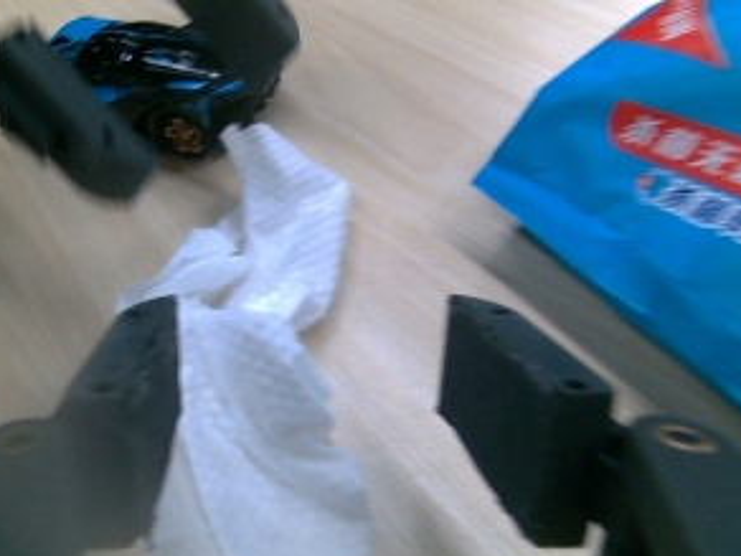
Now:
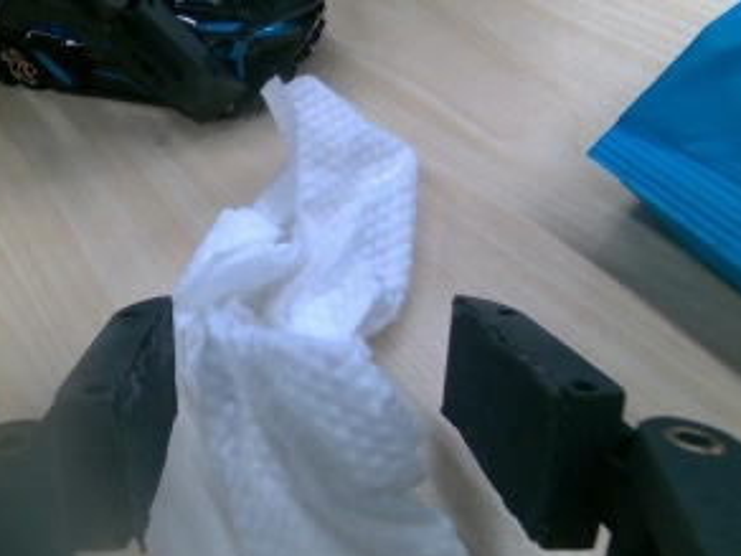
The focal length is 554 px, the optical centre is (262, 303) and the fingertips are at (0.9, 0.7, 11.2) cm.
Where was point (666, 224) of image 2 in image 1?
[534, 237]
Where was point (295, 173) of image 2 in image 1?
[247, 202]
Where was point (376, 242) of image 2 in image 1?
[309, 255]
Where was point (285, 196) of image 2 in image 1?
[239, 219]
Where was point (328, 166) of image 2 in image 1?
[275, 196]
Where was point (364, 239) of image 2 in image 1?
[299, 253]
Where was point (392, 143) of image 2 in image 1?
[329, 177]
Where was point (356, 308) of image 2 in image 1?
[289, 305]
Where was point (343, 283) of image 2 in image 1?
[281, 286]
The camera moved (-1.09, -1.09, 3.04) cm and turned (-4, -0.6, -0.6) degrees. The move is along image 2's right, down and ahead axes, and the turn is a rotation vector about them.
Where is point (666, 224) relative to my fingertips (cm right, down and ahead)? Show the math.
Match in image 1: (534, 237)
Lens distortion: small
Without the rotation = (534, 237) rotated by (4, 0.6, 0.6) degrees = (545, 200)
Disparity in x = 545 - 666 = -121 px
Pixels from centre = 545 - 262 = 283 px
Depth = (focal length * move right - pixels from centre * move ahead) / disparity = (554 * (-1.09) - 283 * 3.04) / (-121) = (-603.86 - 860.32) / (-121) = -1464.18 / (-121) = 12.1 cm
Right of the camera = (x - centre x) * depth / focal length = (666 - 262) * 12.1 / 554 = 8.8 cm
Down from the camera = (y - centre y) * depth / focal length = (224 - 303) * 12.1 / 554 = -1.7 cm
From the fingertips = (right, down, depth) - fingertips = (8.8, -1.7, 12.1) - (0.9, 0.7, 11.2) = (7.9, -2.4, 0.9) cm
Would the fingertips close on that exact spot? no
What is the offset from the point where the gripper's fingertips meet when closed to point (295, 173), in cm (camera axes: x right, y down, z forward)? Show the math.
Match in image 1: (247, 202)
Lens distortion: small
Without the rotation = (247, 202) rotated by (4, 0.6, 0.6) degrees = (254, 161)
Disparity in x = 254 - 295 = -41 px
Pixels from centre = 254 - 262 = -8 px
Depth = (focal length * move right - pixels from centre * move ahead) / disparity = (554 * (-1.09) - (-8) * 3.04) / (-41) = (-603.86 - (-24.32)) / (-41) = -579.54 / (-41) = 14.1 cm
Right of the camera = (x - centre x) * depth / focal length = (295 - 262) * 14.1 / 554 = 0.8 cm
Down from the camera = (y - centre y) * depth / focal length = (173 - 303) * 14.1 / 554 = -3.3 cm
From the fingertips = (right, down, depth) - fingertips = (0.8, -3.3, 14.1) - (0.9, 0.7, 11.2) = (-0.1, -4.0, 2.9) cm
Would the fingertips close on that exact spot? no
